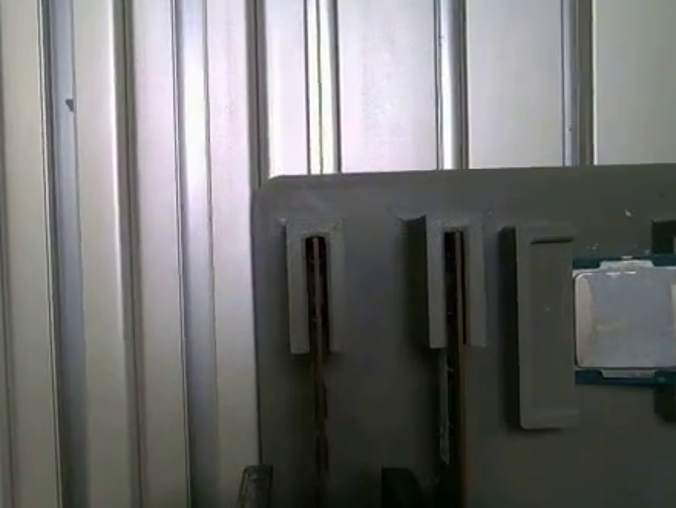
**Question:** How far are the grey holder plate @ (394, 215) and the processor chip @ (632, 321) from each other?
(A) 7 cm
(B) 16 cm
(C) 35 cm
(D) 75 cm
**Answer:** (A)

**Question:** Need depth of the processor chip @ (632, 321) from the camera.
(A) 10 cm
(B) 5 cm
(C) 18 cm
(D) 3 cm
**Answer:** (C)

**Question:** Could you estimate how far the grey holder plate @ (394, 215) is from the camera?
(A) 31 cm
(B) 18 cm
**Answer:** (B)

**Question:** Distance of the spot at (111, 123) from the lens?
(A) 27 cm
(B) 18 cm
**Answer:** (B)

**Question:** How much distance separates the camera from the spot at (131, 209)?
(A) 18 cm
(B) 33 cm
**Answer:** (A)

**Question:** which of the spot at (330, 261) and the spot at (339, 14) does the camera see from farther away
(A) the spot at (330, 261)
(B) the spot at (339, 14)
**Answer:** (B)

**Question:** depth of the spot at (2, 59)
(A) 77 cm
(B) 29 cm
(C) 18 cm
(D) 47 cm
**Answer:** (C)

